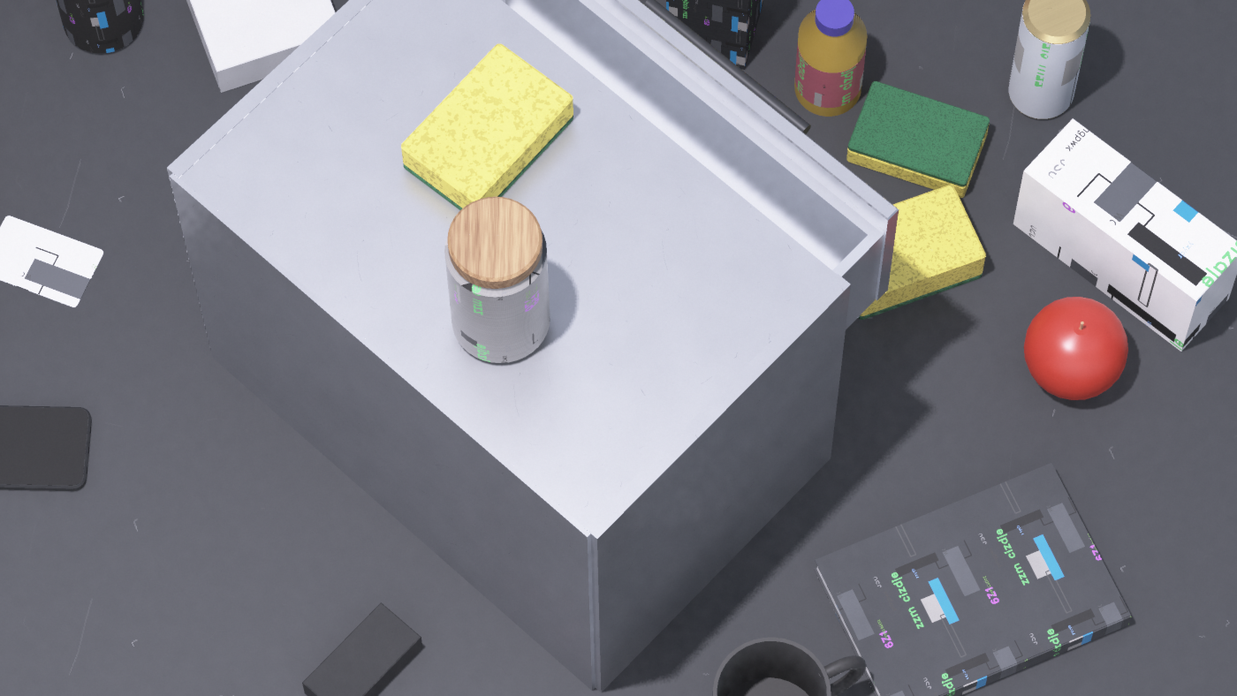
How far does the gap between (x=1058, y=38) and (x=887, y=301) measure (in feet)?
0.799

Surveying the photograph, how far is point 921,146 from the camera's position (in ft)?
10.244

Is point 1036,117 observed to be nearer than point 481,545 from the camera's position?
No

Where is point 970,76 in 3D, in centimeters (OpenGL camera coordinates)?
(28.5, 22.0, -317.9)

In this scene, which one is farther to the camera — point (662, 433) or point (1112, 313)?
point (1112, 313)

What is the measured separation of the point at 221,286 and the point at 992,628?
0.633 m

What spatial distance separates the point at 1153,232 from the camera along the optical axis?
301.5 cm

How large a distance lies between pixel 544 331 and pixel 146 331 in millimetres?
486

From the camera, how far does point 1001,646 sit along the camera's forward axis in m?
2.956

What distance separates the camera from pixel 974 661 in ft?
9.684

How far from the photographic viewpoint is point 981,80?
10.424ft

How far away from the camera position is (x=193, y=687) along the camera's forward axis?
9.731 ft

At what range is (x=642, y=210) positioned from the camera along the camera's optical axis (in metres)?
2.779

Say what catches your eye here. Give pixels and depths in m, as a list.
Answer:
- sponge (488, 129): 2.768 m

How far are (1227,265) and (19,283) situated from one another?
945mm

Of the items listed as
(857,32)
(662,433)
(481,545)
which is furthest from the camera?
(857,32)

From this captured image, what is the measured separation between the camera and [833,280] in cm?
275.5

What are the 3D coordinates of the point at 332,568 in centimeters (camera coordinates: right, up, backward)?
(-21.9, -16.9, -300.5)
